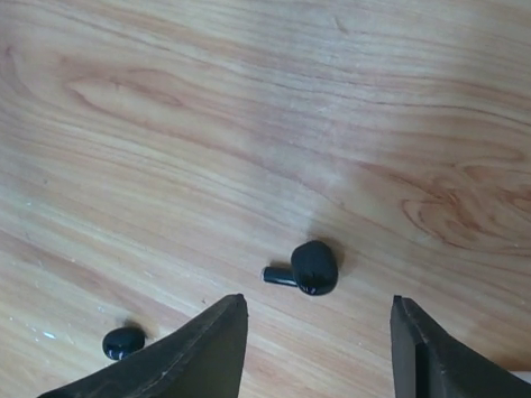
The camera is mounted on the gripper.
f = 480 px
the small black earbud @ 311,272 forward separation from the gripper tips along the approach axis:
1.4 centimeters
